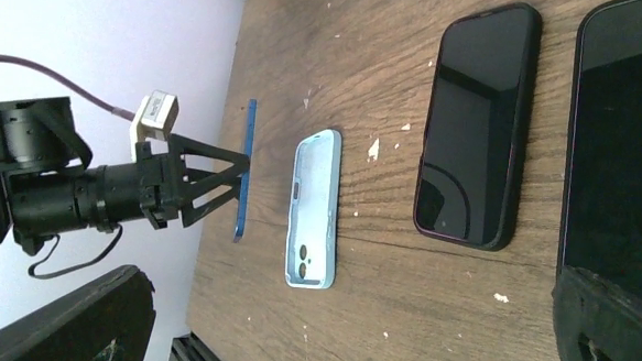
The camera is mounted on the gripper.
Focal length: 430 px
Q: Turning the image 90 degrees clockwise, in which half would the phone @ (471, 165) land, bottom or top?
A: Bottom
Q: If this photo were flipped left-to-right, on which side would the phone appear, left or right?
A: Left
